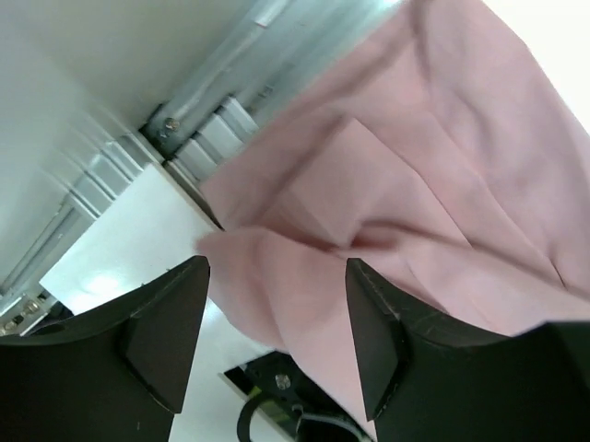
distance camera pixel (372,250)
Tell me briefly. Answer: 9.4 inches or so.
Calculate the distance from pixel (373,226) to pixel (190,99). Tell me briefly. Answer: Around 7.0 inches.
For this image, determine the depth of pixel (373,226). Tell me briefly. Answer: Roughly 9.7 inches.
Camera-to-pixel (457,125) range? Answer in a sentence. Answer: I'd say 8.2 inches.
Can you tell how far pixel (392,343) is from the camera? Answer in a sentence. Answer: It's roughly 3.1 inches from the lens.
